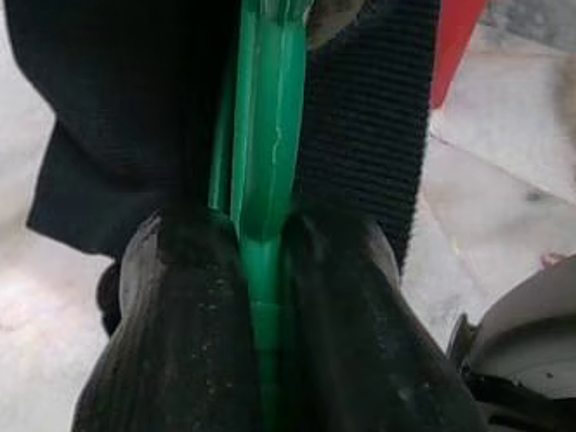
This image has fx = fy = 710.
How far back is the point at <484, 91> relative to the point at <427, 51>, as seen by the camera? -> about 37.3 in
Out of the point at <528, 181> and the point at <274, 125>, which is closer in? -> the point at <274, 125>
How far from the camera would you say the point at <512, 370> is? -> about 17.2 in
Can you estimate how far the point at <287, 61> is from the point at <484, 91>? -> about 41.3 in
